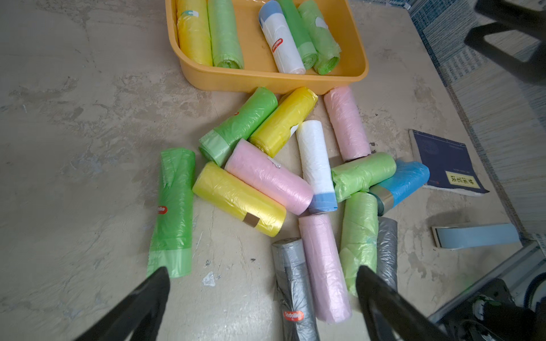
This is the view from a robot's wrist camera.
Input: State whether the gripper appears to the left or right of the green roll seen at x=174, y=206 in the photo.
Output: right
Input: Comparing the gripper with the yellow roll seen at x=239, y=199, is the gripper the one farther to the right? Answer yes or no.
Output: yes
